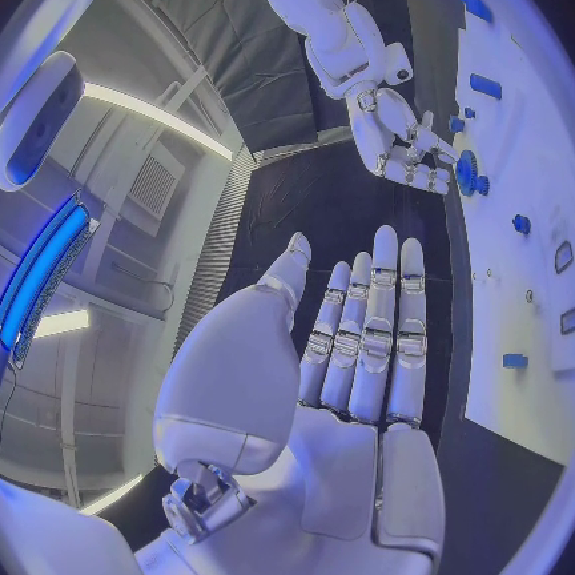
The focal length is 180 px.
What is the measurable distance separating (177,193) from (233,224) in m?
1.03

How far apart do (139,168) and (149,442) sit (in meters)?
2.19

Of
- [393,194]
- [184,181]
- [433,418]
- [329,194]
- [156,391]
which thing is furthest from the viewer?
[184,181]

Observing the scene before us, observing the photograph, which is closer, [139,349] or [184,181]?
[139,349]

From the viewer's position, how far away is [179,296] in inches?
57.13

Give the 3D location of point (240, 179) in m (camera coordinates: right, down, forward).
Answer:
(-0.415, -0.780, 1.470)

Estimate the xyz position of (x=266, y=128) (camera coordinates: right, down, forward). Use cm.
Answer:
(-14.1, -91.8, 110.7)

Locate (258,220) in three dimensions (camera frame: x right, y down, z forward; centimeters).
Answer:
(-19.2, -36.5, 117.5)

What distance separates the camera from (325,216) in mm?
910

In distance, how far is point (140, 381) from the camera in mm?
1332

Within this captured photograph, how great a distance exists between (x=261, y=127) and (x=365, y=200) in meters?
0.86

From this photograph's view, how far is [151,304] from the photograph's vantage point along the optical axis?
1565 mm

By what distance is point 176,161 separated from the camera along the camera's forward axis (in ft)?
5.26

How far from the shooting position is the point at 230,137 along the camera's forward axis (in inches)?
71.74

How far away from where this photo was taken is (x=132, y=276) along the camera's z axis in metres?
1.41

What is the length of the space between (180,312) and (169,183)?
1152 mm

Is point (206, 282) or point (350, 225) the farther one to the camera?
point (206, 282)

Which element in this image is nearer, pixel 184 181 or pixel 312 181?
pixel 312 181

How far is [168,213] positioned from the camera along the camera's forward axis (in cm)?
167.8

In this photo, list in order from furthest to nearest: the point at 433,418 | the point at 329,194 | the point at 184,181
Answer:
the point at 184,181
the point at 329,194
the point at 433,418

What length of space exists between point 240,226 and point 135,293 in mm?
1279

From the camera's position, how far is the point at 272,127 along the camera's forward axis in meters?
1.09

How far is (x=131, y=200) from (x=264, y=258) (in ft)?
4.86
